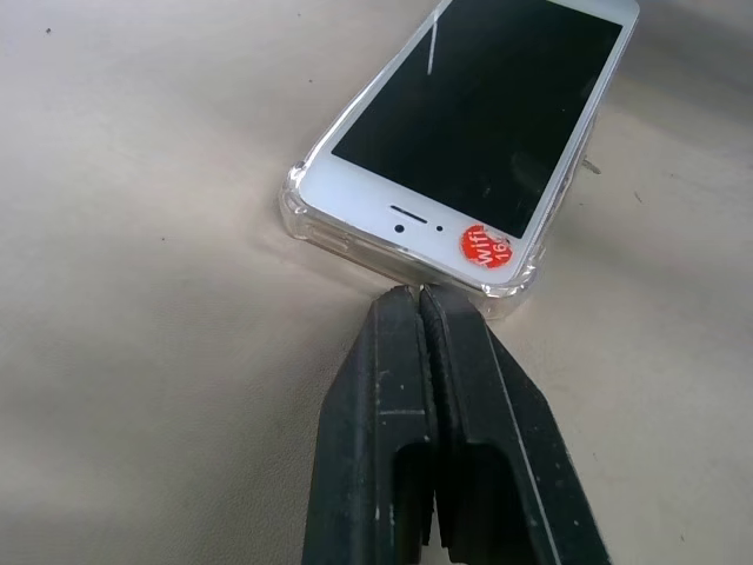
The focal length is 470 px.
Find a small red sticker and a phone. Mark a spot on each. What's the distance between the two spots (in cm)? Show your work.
Small red sticker: at (487, 250), depth ≈ 10.1 cm
Phone: at (442, 170), depth ≈ 11.1 cm
Offset across the image ≈ 2.2 cm
Depth offset = 11.1 - 10.1 = 1.0 cm
Distance = sqrt(offset across the image^2 + depth offset^2) = sqrt(2.2^2 + 1.0^2) = 2.4 cm
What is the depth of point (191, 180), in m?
0.114
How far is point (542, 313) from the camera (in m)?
0.107
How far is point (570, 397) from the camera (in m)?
0.098
